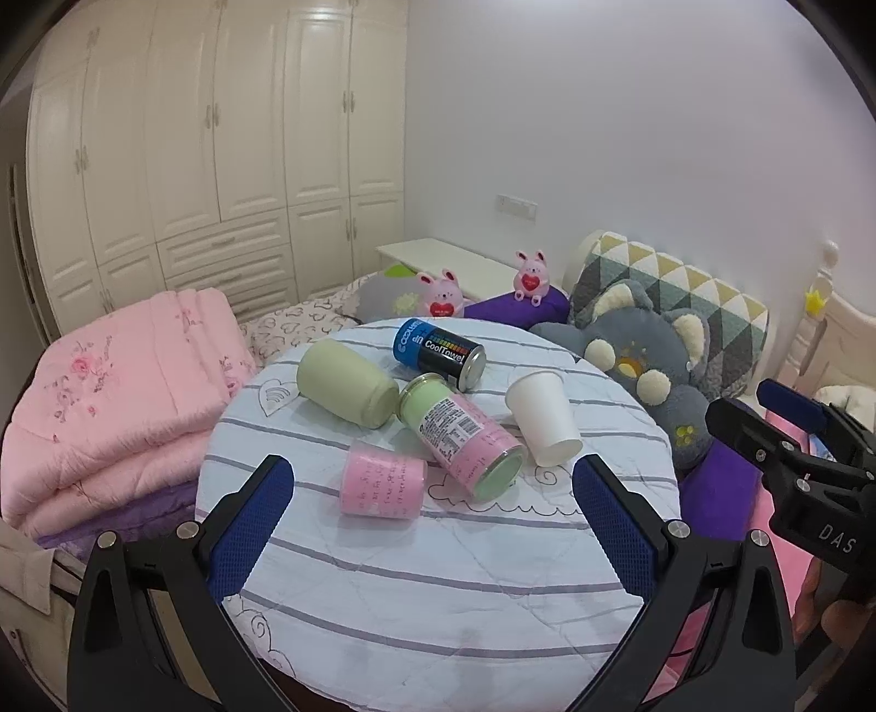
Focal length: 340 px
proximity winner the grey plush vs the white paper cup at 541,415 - The white paper cup
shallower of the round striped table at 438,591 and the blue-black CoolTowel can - The round striped table
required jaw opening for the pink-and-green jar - 6 cm
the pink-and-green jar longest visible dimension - 14 cm
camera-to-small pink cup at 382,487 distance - 25 cm
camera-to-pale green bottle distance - 34 cm
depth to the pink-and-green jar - 29 cm
